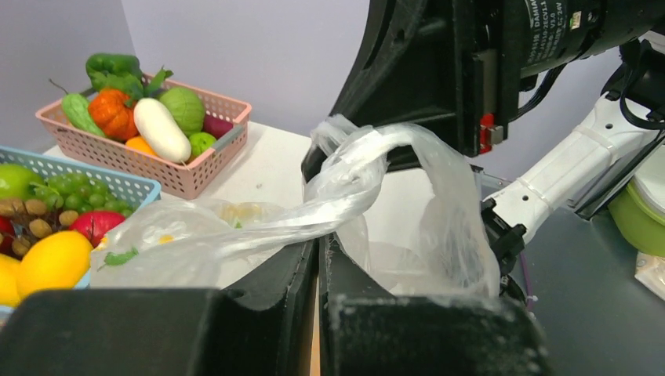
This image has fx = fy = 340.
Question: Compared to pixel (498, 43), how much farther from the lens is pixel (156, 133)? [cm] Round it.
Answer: Approximately 36 centimeters

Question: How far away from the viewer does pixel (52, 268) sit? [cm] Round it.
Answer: Approximately 35 centimeters

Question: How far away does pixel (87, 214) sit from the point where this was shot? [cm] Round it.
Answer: Approximately 43 centimeters

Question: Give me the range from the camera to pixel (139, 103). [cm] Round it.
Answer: Approximately 52 centimeters

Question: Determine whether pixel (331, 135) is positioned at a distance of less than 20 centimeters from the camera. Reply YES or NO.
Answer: YES

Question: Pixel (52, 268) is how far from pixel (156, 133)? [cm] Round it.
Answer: Approximately 23 centimeters

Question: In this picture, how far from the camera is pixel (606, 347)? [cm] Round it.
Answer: Approximately 48 centimeters

